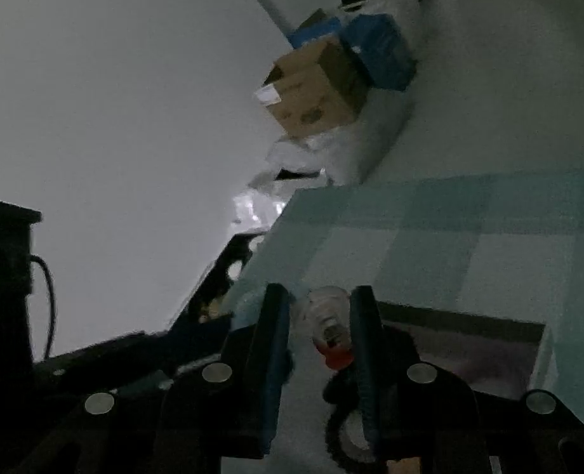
Give the 3D distance separating the spot at pixel (124, 210) and the spot at pixel (23, 326). Answer in centimeters. Roughly is fine. Digits only. -> 86
How far is the spot at pixel (122, 176) from me, looking through this camera, in centimeters? Roughly is fine. Digits only. -> 93
The spot at pixel (253, 346) or the box at pixel (475, 325), which one's closer? -> spot at pixel (253, 346)
